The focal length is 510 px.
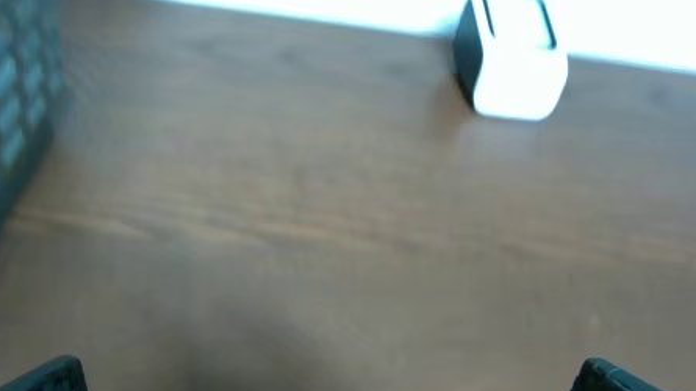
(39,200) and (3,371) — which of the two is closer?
(3,371)

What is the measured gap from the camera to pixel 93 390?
24.5 cm

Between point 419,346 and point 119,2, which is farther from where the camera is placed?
point 119,2

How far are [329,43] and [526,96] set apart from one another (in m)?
0.218

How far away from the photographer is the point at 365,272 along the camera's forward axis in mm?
338

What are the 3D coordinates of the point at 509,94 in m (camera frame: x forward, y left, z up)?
(0.502, -0.156, 0.098)

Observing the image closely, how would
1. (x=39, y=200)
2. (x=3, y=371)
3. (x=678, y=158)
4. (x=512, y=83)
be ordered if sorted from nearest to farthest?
(x=3, y=371) < (x=39, y=200) < (x=512, y=83) < (x=678, y=158)

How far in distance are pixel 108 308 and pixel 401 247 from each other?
0.193 meters

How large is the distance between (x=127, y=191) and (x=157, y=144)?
5.6 centimetres

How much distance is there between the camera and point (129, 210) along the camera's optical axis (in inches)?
13.19

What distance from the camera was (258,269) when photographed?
1.057ft

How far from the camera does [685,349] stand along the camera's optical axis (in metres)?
0.344

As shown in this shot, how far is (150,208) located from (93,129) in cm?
10.1

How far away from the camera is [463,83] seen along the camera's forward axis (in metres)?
0.538

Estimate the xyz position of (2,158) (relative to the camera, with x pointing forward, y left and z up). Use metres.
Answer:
(0.275, 0.194, 0.021)

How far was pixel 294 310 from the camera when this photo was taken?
0.305 meters

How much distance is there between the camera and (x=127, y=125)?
1.308 feet

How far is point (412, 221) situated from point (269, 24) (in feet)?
1.043

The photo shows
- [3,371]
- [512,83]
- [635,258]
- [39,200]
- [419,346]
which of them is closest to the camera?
[3,371]

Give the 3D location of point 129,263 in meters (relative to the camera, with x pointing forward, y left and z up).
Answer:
(0.305, 0.135, -0.042)

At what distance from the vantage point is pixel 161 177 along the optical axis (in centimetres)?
36.4

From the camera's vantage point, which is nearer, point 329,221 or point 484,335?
point 484,335

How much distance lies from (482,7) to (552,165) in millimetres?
171
